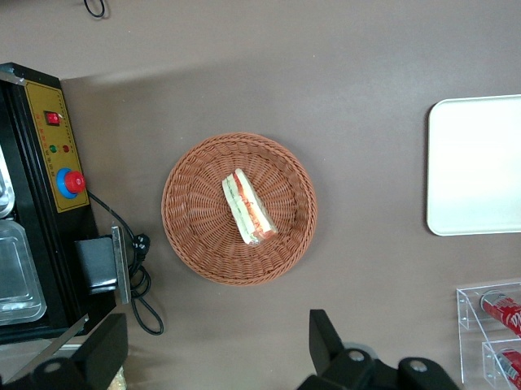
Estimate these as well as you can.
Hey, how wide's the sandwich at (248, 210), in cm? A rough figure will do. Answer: Approximately 5 centimeters
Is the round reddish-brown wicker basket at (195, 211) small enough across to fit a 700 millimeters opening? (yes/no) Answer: Yes
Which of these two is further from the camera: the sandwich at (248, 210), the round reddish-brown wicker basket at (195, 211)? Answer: The round reddish-brown wicker basket
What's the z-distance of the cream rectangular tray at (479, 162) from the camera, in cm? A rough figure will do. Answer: Approximately 61 centimeters
